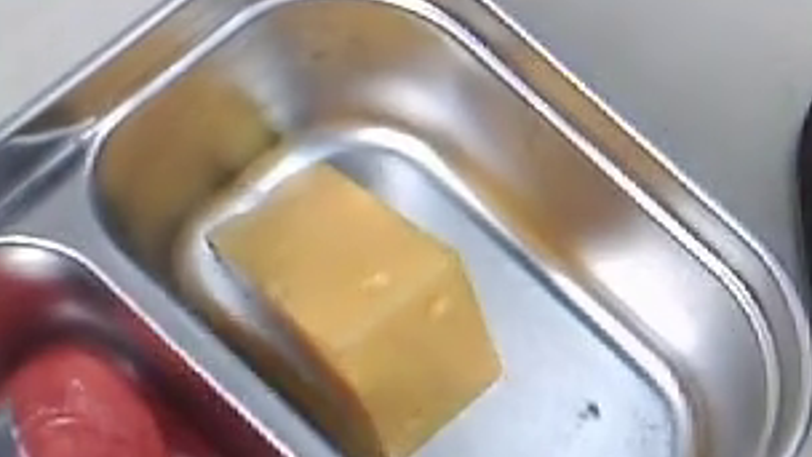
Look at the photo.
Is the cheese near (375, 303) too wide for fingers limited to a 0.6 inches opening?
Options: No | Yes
Yes
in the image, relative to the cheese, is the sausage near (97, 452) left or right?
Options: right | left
left
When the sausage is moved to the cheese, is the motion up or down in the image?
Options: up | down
up
